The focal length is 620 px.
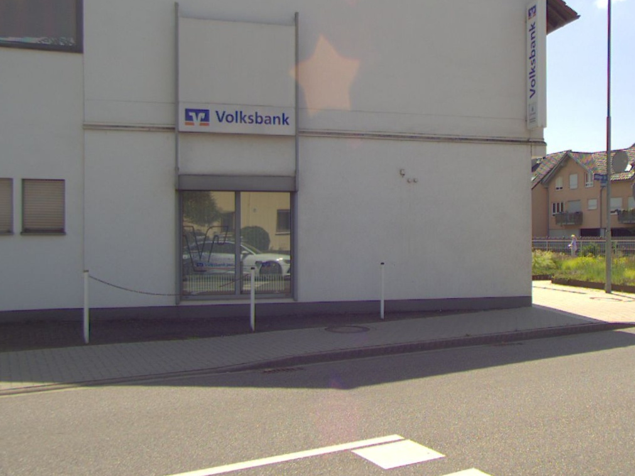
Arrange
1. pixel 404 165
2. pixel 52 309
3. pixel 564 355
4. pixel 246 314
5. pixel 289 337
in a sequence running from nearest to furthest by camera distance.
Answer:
1. pixel 564 355
2. pixel 289 337
3. pixel 246 314
4. pixel 52 309
5. pixel 404 165

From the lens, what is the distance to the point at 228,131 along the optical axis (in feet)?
37.5

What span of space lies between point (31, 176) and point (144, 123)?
81.4 inches

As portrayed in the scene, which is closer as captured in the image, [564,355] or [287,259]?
[564,355]

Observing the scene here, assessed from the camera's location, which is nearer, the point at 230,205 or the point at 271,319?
the point at 271,319

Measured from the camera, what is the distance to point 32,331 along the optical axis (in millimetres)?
9901

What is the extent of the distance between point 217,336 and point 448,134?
613cm

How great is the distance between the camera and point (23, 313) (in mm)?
10878

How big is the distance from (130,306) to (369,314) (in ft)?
14.0

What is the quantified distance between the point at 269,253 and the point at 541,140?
20.0ft

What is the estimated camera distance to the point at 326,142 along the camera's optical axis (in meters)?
11.8

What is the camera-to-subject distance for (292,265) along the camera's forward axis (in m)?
11.6

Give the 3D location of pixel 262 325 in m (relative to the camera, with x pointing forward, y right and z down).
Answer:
(10.42, -0.91, 1.41)

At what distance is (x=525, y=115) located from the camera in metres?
12.6

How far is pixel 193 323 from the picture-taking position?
35.0 ft

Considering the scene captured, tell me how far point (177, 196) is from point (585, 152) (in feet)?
198

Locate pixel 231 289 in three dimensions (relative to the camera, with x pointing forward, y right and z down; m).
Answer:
(11.55, -1.58, 0.92)

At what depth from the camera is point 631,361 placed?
24.4 feet

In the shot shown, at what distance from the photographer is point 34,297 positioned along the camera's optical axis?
35.8ft

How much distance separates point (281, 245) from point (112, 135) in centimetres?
368

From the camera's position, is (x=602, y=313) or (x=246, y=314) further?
(x=602, y=313)

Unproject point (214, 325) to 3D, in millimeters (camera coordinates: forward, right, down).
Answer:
(10377, -1698, 1391)

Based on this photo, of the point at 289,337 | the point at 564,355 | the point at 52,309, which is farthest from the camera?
the point at 52,309
